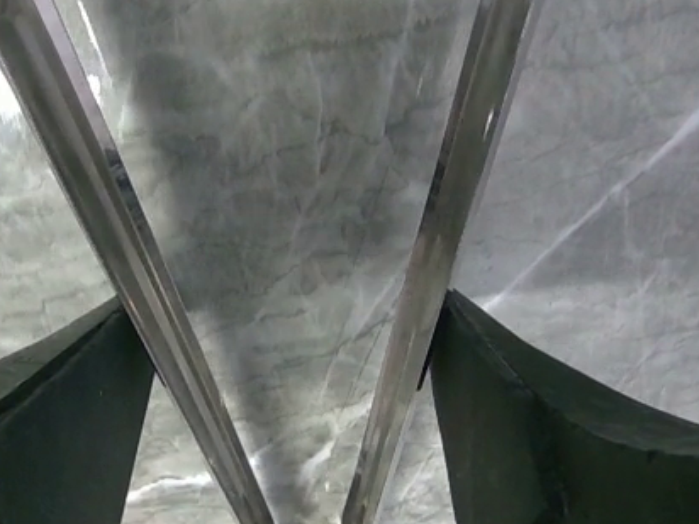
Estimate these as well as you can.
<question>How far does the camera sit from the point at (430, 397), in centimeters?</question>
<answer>17.9</answer>
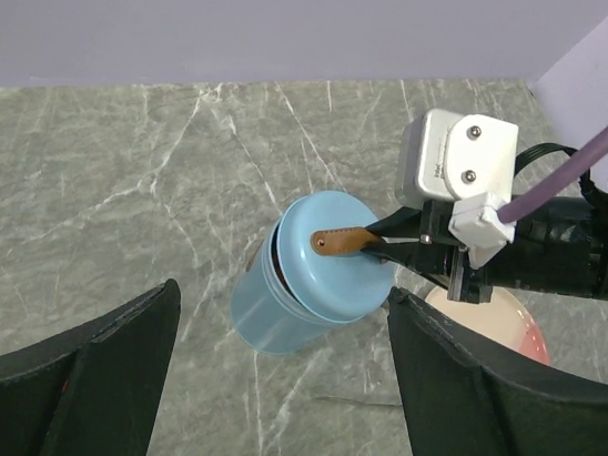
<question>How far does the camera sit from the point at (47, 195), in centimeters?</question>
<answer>46.2</answer>
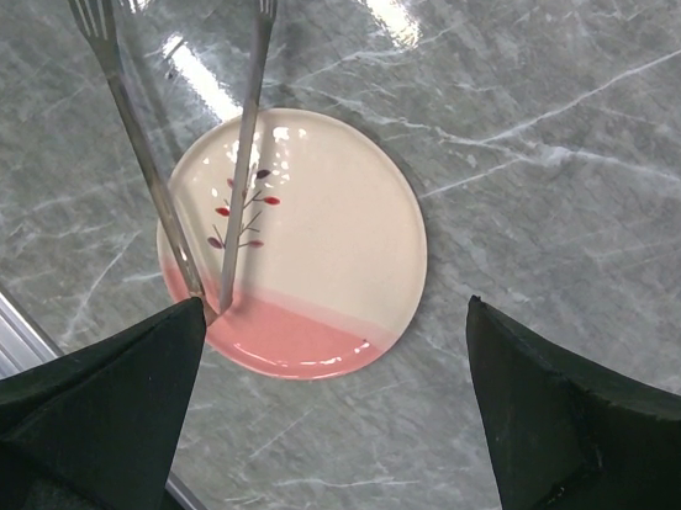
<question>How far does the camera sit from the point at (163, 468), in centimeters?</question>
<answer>12.0</answer>
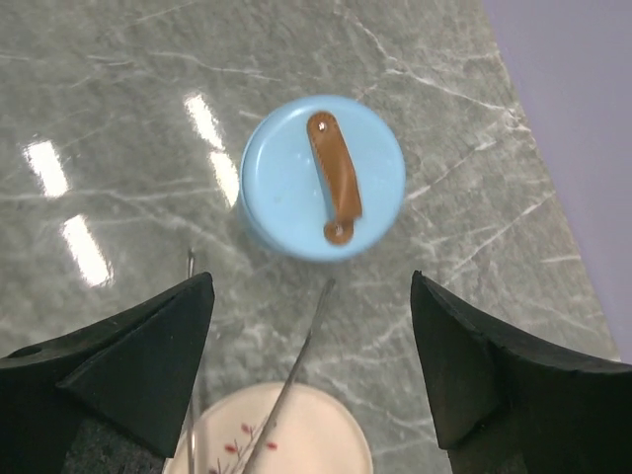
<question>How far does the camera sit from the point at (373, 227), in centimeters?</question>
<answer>25.5</answer>
